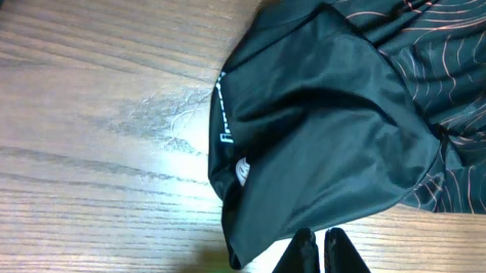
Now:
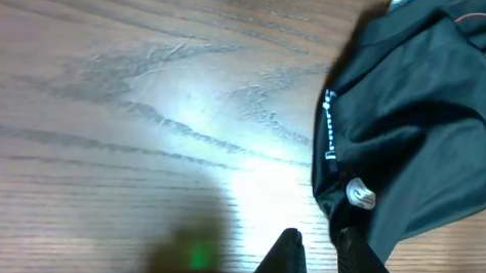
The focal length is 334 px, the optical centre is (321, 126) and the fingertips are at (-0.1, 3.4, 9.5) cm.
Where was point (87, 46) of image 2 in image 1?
[139, 91]
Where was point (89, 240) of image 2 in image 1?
[125, 259]
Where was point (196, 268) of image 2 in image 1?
out of view
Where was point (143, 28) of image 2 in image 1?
[184, 77]
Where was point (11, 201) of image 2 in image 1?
[65, 222]
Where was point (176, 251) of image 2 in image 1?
[199, 272]
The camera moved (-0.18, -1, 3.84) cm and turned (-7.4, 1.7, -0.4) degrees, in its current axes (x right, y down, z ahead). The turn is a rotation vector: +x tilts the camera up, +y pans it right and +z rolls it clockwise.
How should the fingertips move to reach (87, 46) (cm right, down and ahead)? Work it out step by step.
Same point in image 1: (139, 91)
Lens distortion: small
With the camera's turn undone = (139, 91) rotated by (7.4, -1.7, 0.4) degrees = (122, 44)
Parallax in x = 122 - 87 = 35 px
Pixels from centre = 122 - 321 = -199 px
Depth = (focal length * move right - pixels from centre * move ahead) / parallax = (334 * (-0.18) - (-199) * 3.84) / 35 = (-60.12 - (-764.16)) / 35 = 704.04 / 35 = 20.1 cm
Right of the camera ~ -14.3 cm
Down from the camera ~ -4.9 cm
From the fingertips = (right, down, depth) - fingertips = (-14.3, -4.9, 20.1) - (-0.1, 3.4, 9.5) = (-14.2, -8.3, 10.6) cm
Between the fingers? no
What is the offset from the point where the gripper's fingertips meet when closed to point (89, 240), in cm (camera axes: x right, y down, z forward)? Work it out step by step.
Same point in image 1: (125, 259)
Lens distortion: small
With the camera's turn undone = (125, 259) rotated by (7.4, -1.7, 0.4) degrees = (119, 212)
Parallax in x = 119 - 89 = 30 px
Pixels from centre = 119 - 321 = -202 px
Depth = (focal length * move right - pixels from centre * move ahead) / parallax = (334 * (-0.18) - (-202) * 3.84) / 30 = (-60.12 - (-775.68)) / 30 = 715.56 / 30 = 23.9 cm
Right of the camera ~ -16.8 cm
Down from the camera ~ 8.2 cm
From the fingertips = (right, down, depth) - fingertips = (-16.8, 8.2, 23.9) - (-0.1, 3.4, 9.5) = (-16.7, 4.8, 14.4) cm
Between the fingers? no
